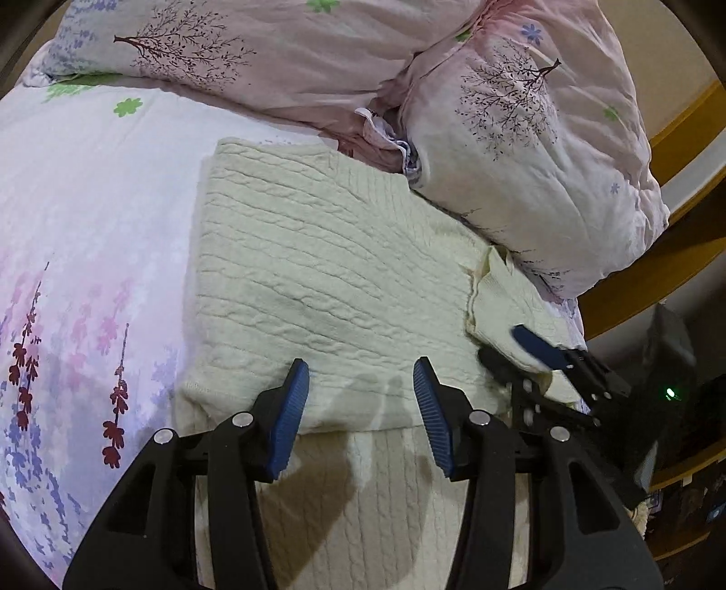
how far away is pixel (132,273) from the camera in this shot
About 3.8 in.

What depth does the camera see pixel (434,234) at?
About 9.9 in.

Which of these two is further from the camera: pixel (403,176), pixel (207,192)?
Pixel (403,176).

I want to know how far pixel (457,427) is from the camera.
About 2.9 in.

What is the depth value of pixel (392,302)?
About 6.1 in.

